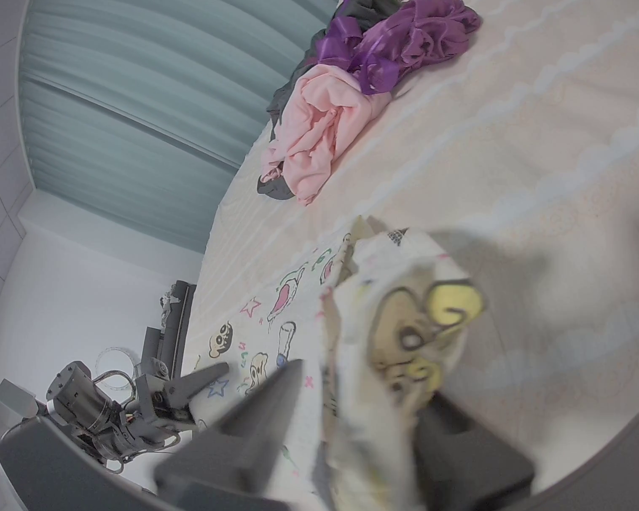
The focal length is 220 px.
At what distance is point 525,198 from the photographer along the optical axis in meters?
0.087

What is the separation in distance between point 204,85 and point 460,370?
1.793m

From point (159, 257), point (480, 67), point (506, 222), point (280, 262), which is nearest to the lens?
point (506, 222)

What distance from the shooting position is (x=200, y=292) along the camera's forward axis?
3.361ft

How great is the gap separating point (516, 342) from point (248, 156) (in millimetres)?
1357

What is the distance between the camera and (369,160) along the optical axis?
219mm

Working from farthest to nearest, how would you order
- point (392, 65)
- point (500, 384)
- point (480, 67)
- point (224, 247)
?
1. point (224, 247)
2. point (392, 65)
3. point (480, 67)
4. point (500, 384)

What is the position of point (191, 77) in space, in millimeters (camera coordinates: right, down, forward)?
(-869, -1157, 1069)

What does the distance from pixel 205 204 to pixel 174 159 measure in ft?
1.840

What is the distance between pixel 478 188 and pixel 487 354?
9.8cm

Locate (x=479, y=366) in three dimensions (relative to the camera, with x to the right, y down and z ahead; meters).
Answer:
(0.080, 0.057, 0.086)

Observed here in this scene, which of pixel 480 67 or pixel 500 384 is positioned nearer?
pixel 500 384

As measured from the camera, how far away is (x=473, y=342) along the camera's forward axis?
3.67 inches

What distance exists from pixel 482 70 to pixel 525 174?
123mm

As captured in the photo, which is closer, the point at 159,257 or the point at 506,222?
the point at 506,222

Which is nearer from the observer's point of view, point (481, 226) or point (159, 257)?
point (481, 226)

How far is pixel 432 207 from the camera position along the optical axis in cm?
14.0

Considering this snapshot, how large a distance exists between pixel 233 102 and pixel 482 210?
5.545 feet

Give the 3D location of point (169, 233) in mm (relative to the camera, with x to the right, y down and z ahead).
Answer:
(-1854, -256, 2403)

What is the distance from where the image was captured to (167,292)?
247.7 cm

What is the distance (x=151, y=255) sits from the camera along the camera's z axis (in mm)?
2385

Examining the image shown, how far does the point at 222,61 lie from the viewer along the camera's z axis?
3.325 ft

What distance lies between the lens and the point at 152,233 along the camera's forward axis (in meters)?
2.377
